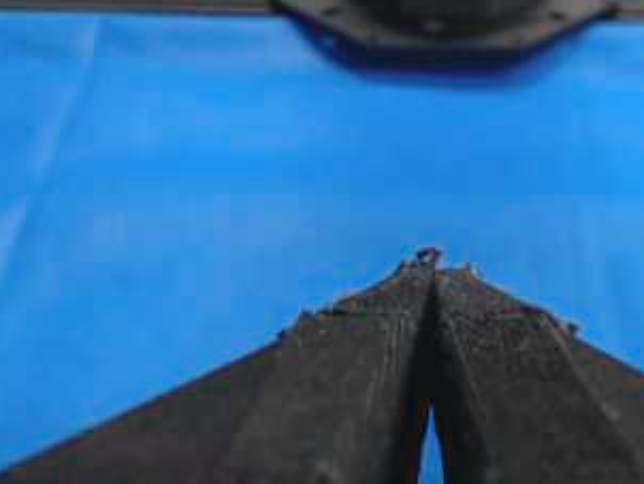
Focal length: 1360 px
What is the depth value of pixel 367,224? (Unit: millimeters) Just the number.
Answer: 637
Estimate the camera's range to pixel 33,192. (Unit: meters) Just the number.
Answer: 0.66
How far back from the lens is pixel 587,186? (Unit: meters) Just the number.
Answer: 0.66
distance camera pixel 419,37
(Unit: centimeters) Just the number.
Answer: 75
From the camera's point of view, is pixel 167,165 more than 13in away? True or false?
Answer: True
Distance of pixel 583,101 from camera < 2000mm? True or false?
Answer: True
